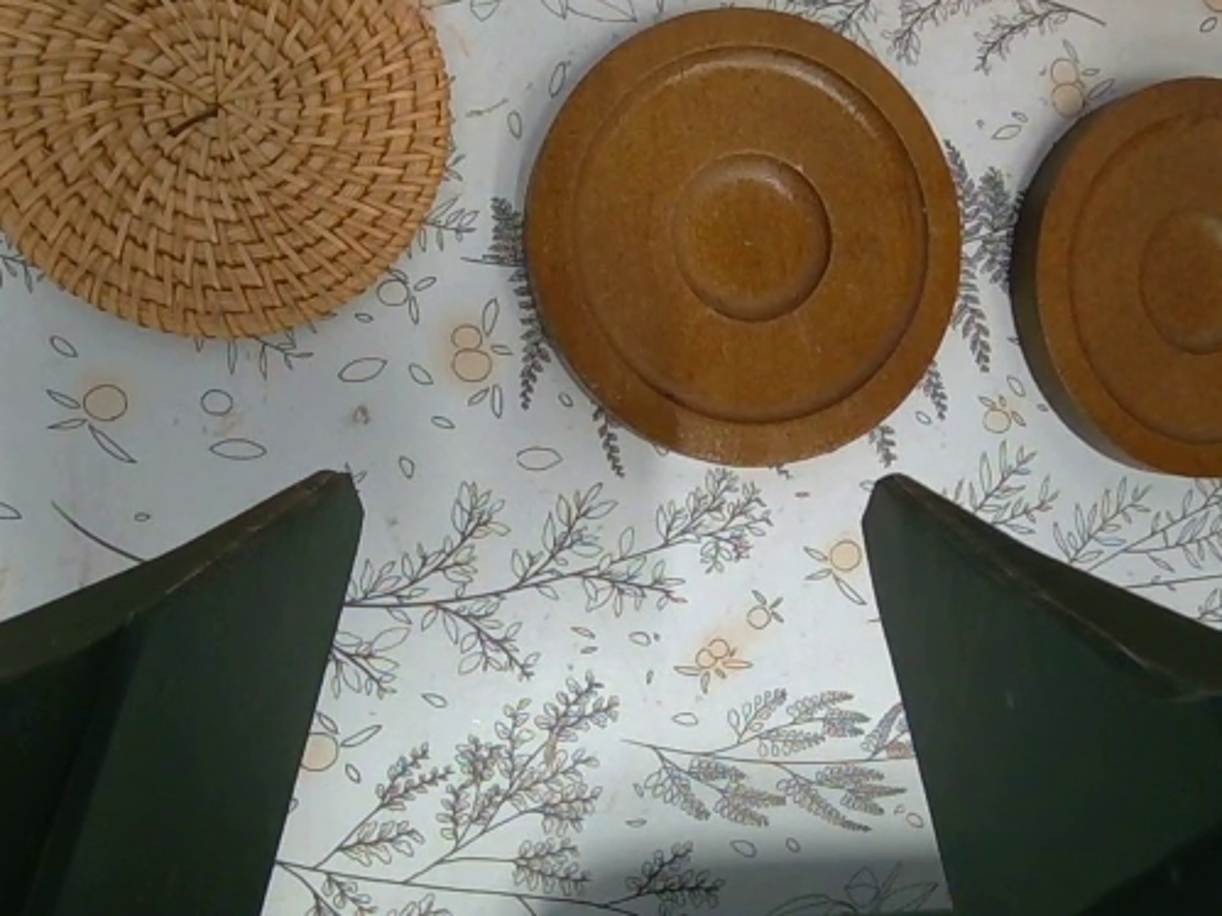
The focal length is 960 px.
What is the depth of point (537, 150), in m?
0.224
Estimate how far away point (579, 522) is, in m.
0.226
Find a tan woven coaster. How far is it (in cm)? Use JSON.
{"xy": [199, 94], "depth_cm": 20.0}
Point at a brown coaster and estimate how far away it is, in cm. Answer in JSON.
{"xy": [743, 221], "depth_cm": 23.1}
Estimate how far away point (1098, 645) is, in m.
0.082
